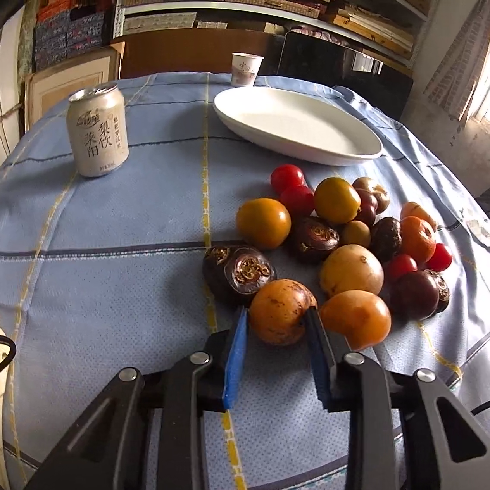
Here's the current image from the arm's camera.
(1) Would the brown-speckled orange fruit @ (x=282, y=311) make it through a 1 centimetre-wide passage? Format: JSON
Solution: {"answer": false}
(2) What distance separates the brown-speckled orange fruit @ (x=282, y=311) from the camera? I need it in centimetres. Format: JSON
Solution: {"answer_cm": 11.4}
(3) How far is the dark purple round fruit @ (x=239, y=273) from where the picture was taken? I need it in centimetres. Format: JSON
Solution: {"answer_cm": 13.9}
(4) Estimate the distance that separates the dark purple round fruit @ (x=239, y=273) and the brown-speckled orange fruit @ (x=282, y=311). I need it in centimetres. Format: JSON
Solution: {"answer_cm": 3.9}
